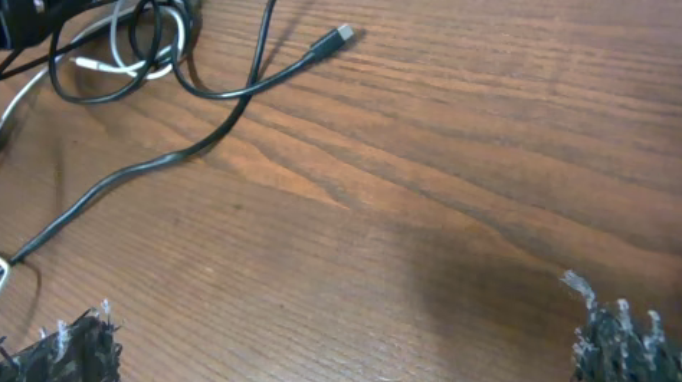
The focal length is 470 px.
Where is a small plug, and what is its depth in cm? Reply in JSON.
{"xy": [340, 35], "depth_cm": 27.3}
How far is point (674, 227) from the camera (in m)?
0.181
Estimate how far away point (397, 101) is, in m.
0.247
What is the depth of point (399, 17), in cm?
27.1
